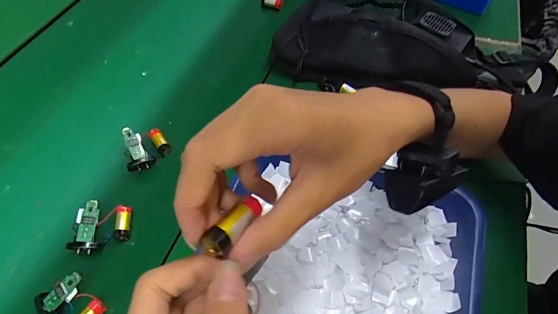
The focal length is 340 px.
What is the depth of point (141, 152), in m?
0.400
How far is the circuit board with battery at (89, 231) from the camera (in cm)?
36.4
